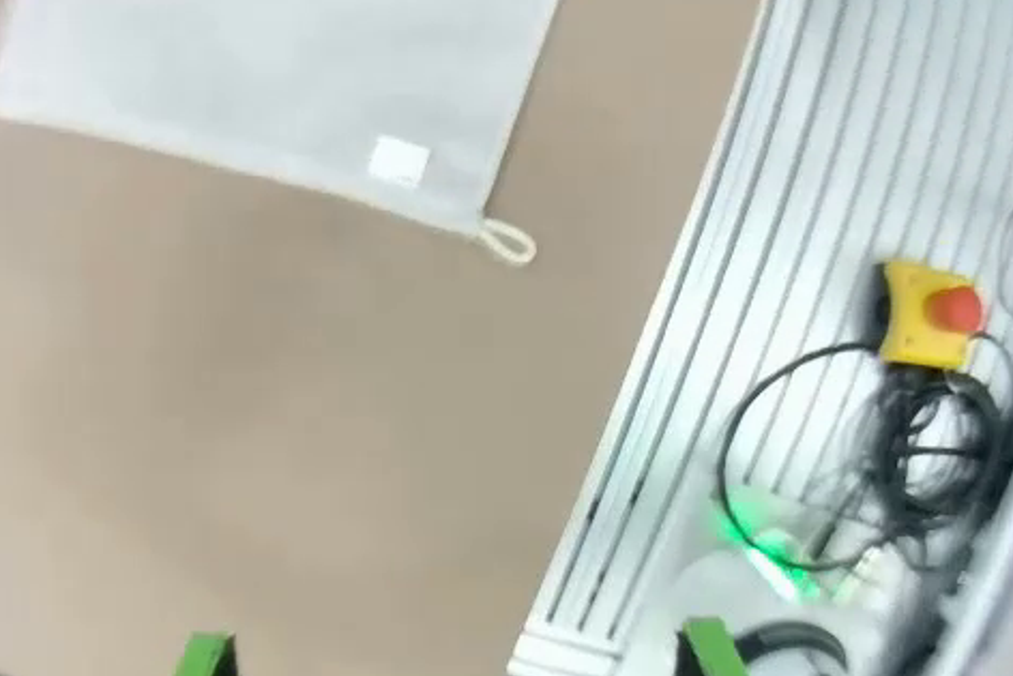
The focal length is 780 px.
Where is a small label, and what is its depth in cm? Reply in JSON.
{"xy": [400, 159], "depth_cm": 44.4}
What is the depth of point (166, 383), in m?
0.49
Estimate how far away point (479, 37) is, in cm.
42.2
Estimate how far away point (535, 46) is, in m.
0.42
